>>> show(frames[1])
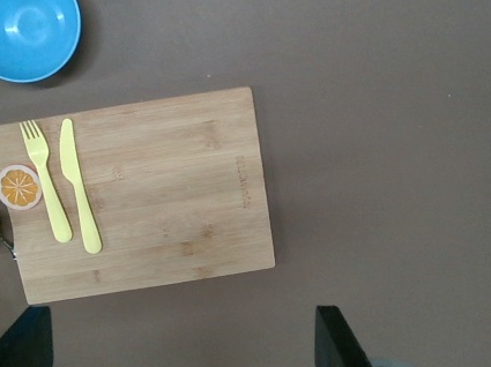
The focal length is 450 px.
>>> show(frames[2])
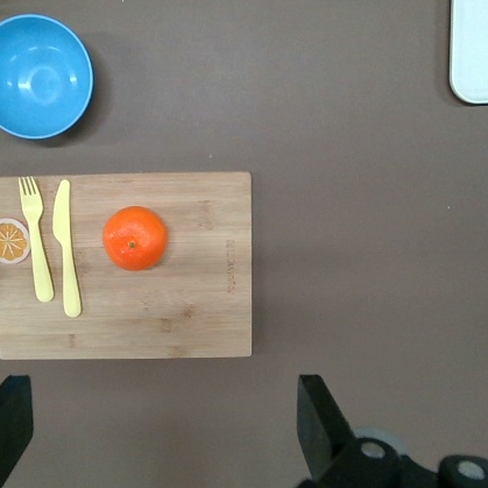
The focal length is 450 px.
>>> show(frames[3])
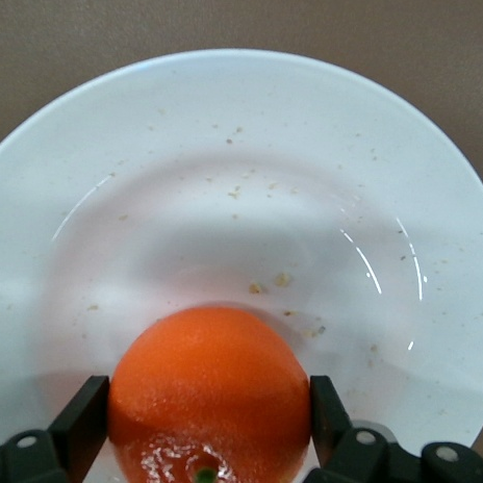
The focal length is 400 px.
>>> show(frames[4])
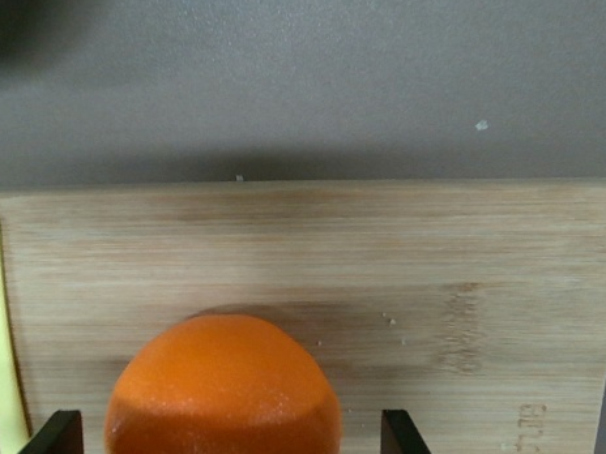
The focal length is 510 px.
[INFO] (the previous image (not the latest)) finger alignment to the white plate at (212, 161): 0.2 cm to the right, 9.2 cm up.
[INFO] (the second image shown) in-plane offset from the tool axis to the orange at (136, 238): 5.5 cm to the left, 0.6 cm up.
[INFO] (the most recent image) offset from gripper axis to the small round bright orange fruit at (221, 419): 0.2 cm to the left, 1.1 cm up.
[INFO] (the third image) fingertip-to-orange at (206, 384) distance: 3.7 cm.
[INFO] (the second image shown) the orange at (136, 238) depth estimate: 50.6 cm.
